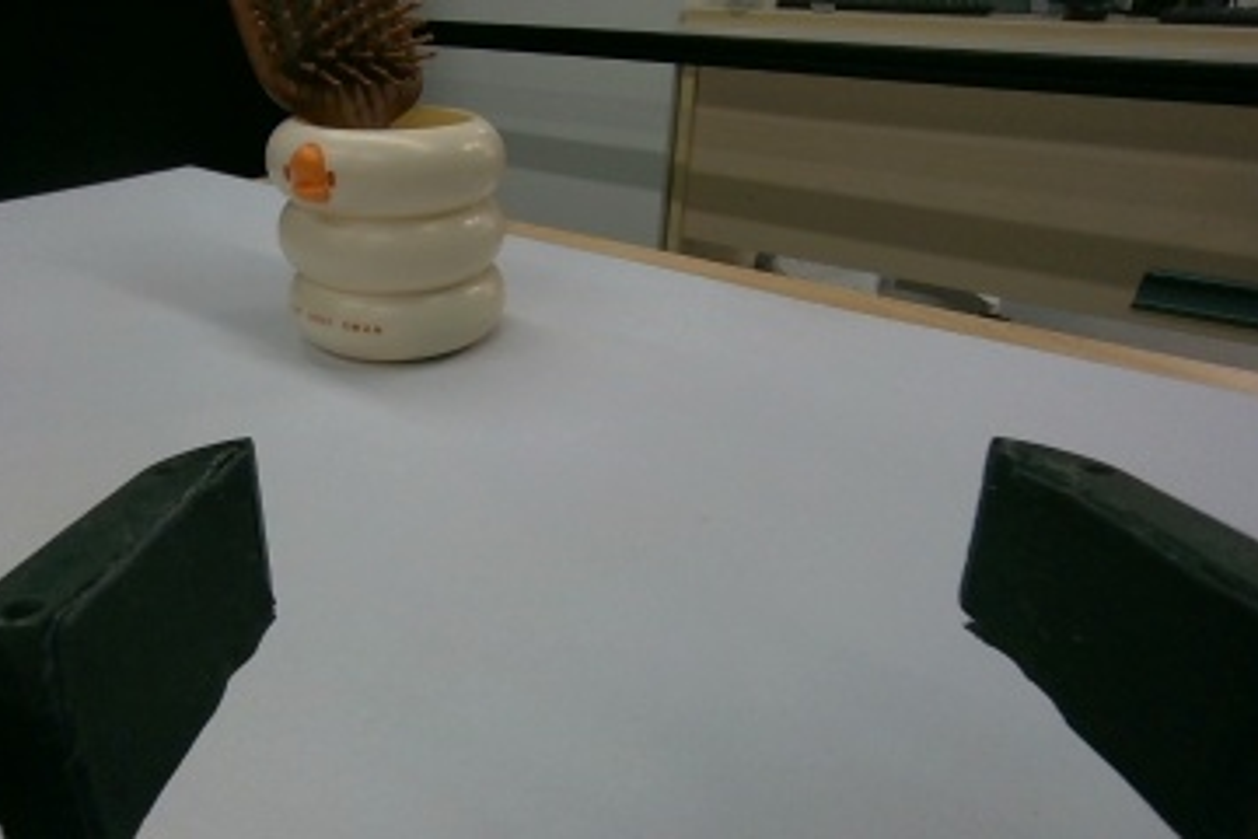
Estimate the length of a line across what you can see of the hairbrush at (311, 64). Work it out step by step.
True size ≈ 7.2 cm
Opposite edges: (253, 64), (421, 64)
Apparent size = 421 - 253 = 168 px
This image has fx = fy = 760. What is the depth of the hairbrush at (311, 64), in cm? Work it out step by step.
Depth = focal length · true size / apparent size = 760 · 7.2 / 168 = 32.6 cm
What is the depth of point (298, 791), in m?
0.162
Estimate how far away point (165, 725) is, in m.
0.071
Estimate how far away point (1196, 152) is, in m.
1.074
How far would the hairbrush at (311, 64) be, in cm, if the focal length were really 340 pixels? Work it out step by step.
Depth = focal length · true size / apparent size = 340 · 7.2 / 168 = 14.6 cm
